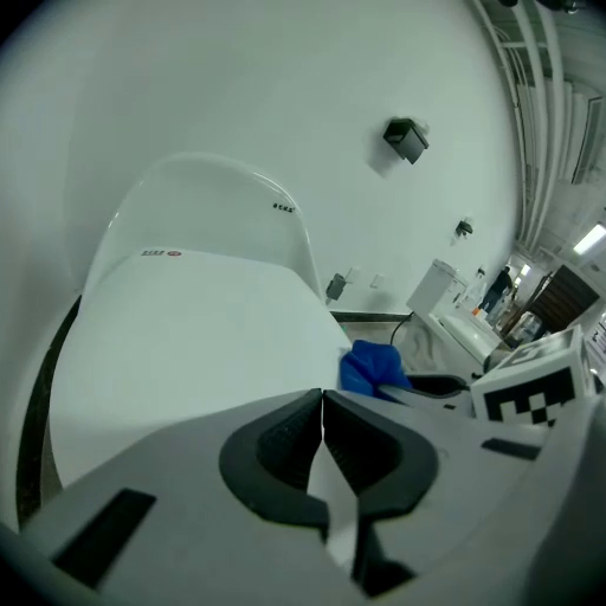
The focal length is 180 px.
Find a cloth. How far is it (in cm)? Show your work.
Pixel: (371, 371)
Edges: (339, 363), (406, 375)
Size in the image = sqrt((406 - 339)^2 + (375 - 363)^2) = 68 px
Physical size ≈ 8.0 cm
Depth = focal length * physical size / size in the image = 180 * 8.0 / 68 = 21.2 cm
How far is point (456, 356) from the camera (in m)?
0.818
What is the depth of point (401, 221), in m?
0.924
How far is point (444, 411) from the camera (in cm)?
11.1
